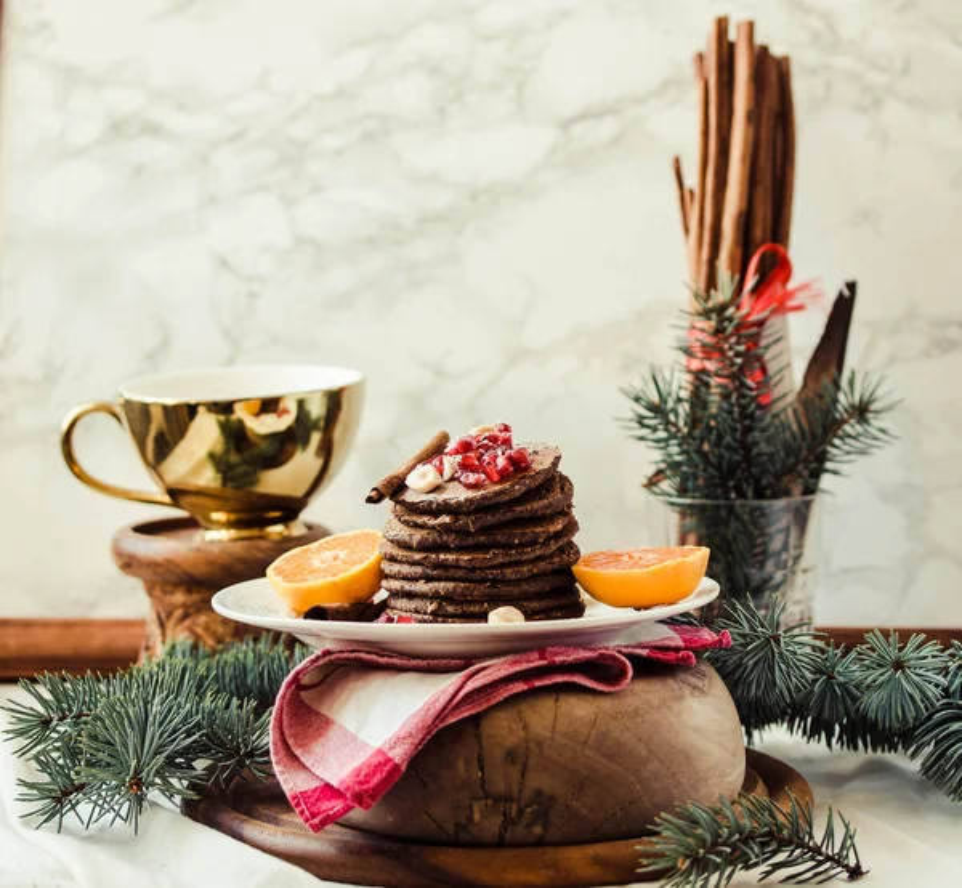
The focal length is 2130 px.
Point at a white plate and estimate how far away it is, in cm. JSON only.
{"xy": [449, 635], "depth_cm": 88.0}
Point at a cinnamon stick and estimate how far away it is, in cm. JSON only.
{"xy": [717, 148], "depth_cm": 122.3}
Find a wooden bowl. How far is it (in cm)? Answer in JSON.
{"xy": [568, 765], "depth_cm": 87.2}
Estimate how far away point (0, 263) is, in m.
1.39
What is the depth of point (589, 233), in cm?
135.8
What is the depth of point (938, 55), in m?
1.32
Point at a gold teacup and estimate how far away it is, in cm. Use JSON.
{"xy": [234, 441], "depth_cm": 118.8}
